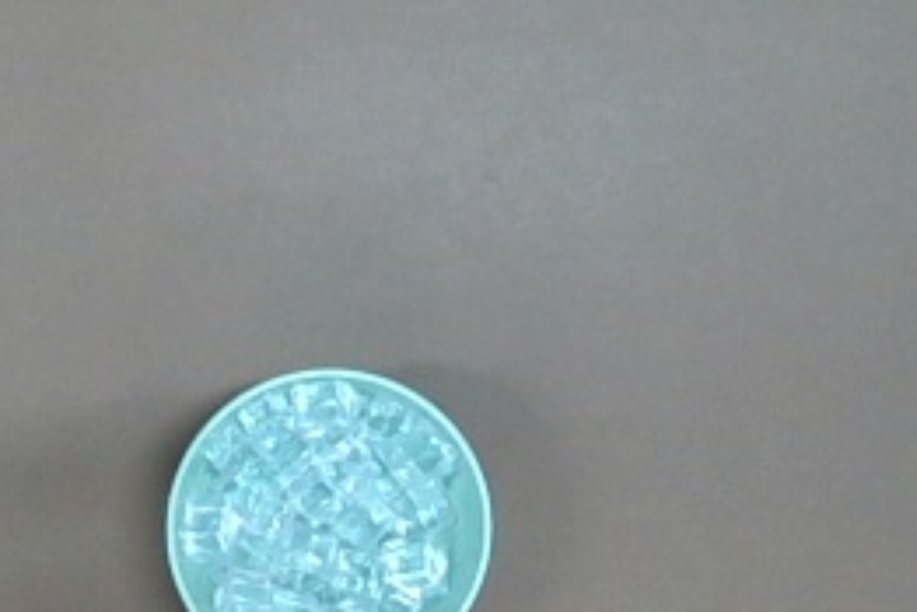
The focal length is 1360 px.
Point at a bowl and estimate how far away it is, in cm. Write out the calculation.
Pixel: (183, 536)
Opposite edges: (166, 528), (491, 528)
Size in the image = 491 − 166 = 325 px
Physical size ≈ 13.7 cm
Depth = focal length × physical size ÷ size in the image = 1360 × 13.7 ÷ 325 = 57.3 cm
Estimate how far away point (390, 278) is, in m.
0.599
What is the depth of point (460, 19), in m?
0.584
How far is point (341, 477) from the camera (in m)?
0.581
